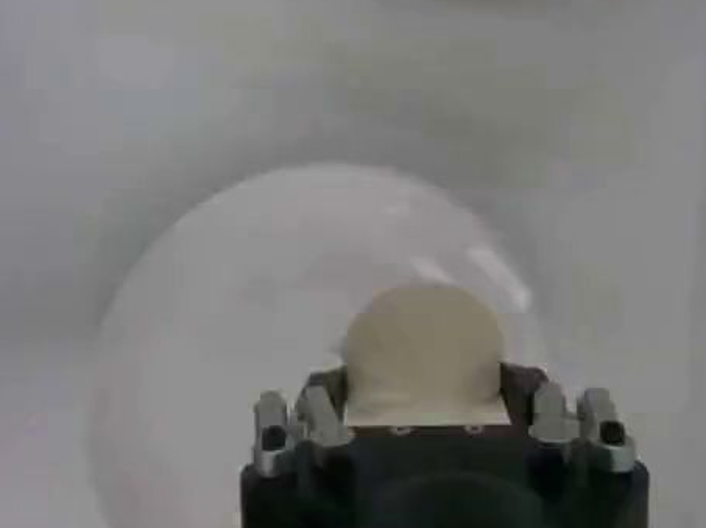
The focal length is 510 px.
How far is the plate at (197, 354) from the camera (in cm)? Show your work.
Physical span ≈ 27.9 cm
Opposite edges: (92, 438), (481, 224)
Apparent span = sqrt((481 - 92)^2 + (438 - 224)^2) = 444 px
Depth = focal length * physical span / apparent span = 510 * 27.9 / 444 = 32.0 cm
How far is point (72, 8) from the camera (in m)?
0.309
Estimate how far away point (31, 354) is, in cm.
29.8
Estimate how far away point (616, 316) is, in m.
0.432
